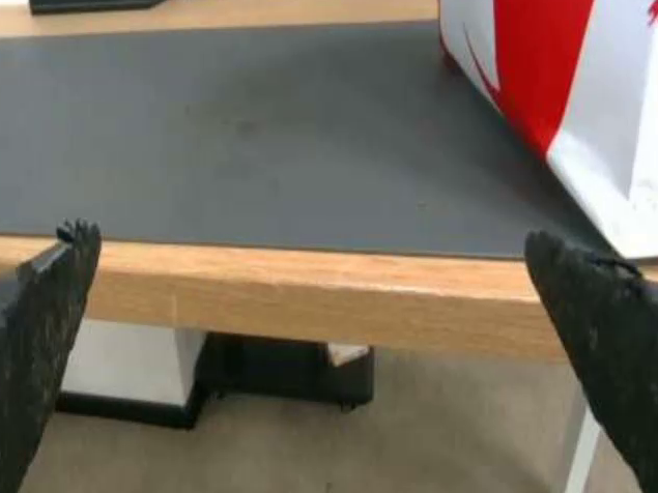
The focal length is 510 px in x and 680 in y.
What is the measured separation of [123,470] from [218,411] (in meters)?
0.255

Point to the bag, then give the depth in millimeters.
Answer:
(630, 25), 192 millimeters

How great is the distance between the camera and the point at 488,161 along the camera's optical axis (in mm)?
290

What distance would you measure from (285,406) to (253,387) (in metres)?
0.093

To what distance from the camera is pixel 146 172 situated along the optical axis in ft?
0.971

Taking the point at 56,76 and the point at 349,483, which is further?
the point at 349,483

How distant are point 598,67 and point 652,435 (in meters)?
0.143

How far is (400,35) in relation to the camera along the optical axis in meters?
0.530

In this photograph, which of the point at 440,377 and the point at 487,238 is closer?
the point at 487,238

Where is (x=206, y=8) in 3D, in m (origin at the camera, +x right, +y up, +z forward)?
(-0.176, 0.257, 0.711)

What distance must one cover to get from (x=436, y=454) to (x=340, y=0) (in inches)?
33.14

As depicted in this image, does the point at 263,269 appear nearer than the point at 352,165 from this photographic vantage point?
Yes

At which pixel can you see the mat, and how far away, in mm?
(225, 138), 334 mm

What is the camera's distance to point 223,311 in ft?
0.719

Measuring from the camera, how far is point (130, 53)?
0.513 meters

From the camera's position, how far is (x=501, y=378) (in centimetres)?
140.4

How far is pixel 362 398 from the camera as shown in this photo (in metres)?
1.275

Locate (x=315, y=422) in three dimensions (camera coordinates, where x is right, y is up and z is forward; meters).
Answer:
(-0.036, -0.333, 1.281)

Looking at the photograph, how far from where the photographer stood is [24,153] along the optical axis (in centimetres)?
32.3
